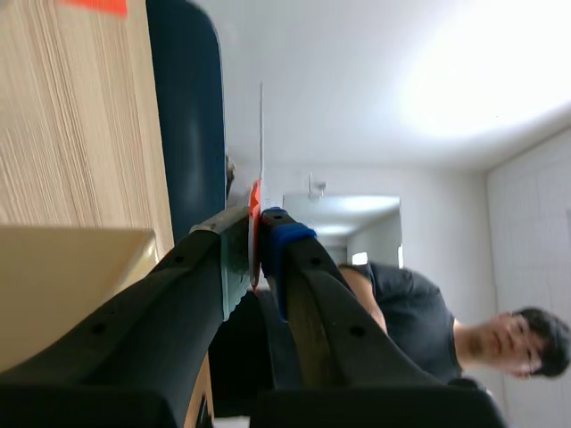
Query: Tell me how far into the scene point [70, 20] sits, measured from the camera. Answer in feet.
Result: 0.9
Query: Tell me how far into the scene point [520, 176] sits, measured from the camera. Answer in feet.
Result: 7.9
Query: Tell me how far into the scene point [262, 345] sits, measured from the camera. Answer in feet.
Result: 3.7
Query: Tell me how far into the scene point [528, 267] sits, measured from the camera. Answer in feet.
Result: 7.7
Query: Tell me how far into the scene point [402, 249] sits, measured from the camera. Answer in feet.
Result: 9.0
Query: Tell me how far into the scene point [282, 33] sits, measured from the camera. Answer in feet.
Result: 4.4
